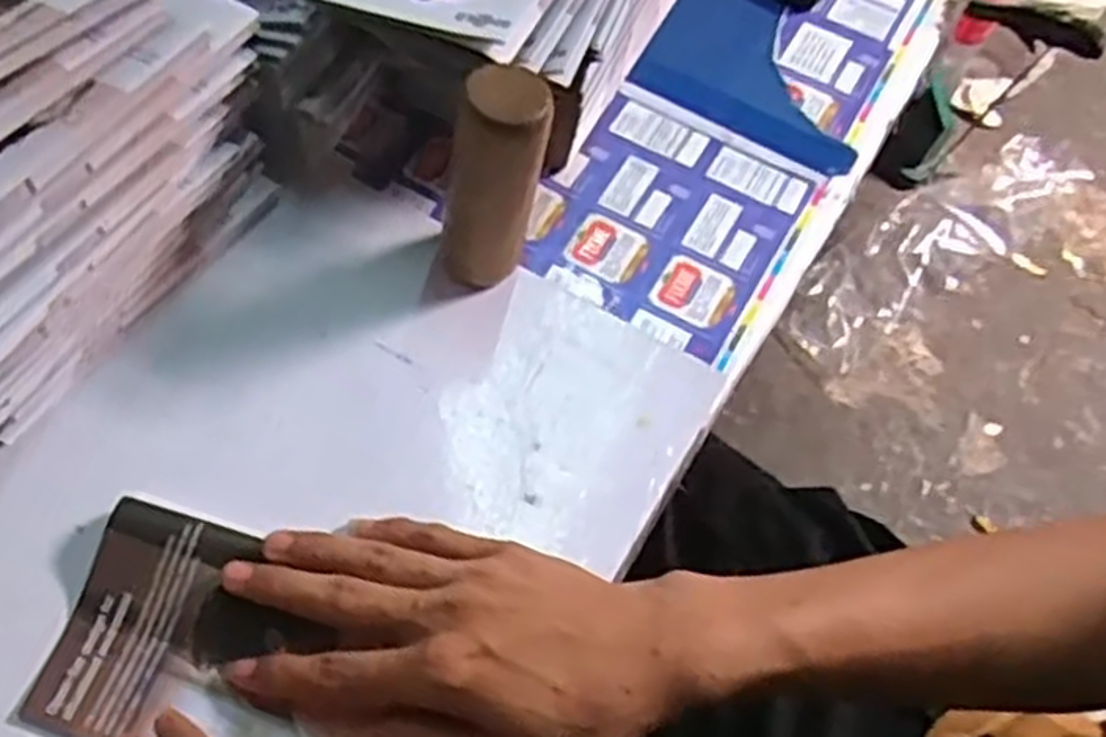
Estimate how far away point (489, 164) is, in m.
0.45
